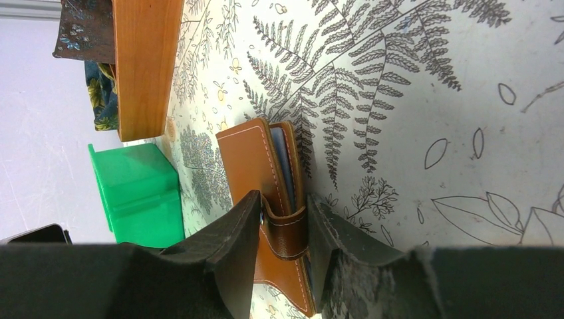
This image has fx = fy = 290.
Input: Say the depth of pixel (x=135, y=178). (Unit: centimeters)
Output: 32.2 centimeters
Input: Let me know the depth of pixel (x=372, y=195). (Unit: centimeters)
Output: 12.1 centimeters
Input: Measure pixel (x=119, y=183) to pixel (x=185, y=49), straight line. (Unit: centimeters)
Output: 16.6 centimeters
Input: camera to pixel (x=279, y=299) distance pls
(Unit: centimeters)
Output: 21.1 centimeters
